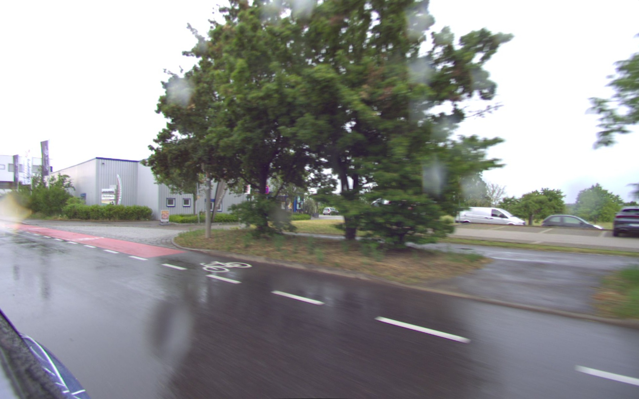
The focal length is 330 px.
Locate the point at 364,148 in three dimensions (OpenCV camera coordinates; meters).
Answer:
(1.32, -1.28, 8.75)

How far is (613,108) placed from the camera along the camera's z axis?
5.30 m

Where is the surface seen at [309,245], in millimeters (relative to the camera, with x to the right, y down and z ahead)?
(-156, 1322, 9645)

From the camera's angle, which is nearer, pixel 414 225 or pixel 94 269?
pixel 414 225

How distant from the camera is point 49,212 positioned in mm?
31960

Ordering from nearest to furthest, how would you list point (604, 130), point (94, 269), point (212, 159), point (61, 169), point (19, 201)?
point (604, 130), point (212, 159), point (94, 269), point (19, 201), point (61, 169)

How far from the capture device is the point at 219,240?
1113 centimetres

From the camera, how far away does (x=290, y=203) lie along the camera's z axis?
12.5 m

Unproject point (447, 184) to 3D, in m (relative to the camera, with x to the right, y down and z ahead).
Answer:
(2.98, -0.30, 7.47)

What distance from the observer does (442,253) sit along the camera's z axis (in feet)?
26.1

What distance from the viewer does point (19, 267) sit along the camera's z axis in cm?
761

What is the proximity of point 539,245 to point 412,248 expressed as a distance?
5.31 metres

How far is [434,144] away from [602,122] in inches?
114

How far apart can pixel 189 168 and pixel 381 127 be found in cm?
744

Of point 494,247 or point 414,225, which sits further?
point 494,247

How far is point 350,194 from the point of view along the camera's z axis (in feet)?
29.8

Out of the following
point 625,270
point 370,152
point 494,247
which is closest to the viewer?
point 625,270

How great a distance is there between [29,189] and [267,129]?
4601 cm

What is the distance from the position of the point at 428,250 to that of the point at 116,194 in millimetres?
30506

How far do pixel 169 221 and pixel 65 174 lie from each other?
81.9ft

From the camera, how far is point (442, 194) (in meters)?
8.18

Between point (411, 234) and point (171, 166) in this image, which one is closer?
point (411, 234)

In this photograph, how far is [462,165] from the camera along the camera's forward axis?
7403 mm
